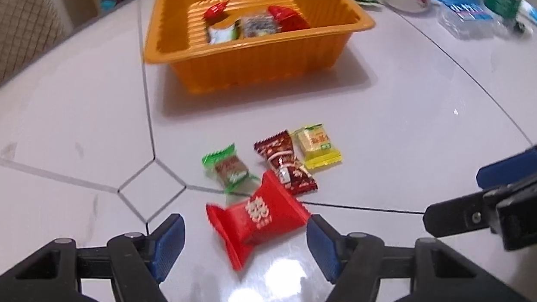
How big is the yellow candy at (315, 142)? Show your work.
Physical size ≈ 3.7 cm
Edge pixels: (308, 125), (325, 166)
Apparent size = √((325 - 308)² + (166 - 125)²) = 44 px
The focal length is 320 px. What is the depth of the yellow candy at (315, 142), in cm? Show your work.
Depth = focal length × physical size / apparent size = 320 × 3.7 / 44 = 26.9 cm
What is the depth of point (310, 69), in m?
0.326
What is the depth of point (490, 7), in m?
0.350
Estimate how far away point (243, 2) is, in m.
0.456
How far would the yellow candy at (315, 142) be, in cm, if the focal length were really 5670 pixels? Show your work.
Depth = focal length × physical size / apparent size = 5670 × 3.7 / 44 = 476.8 cm
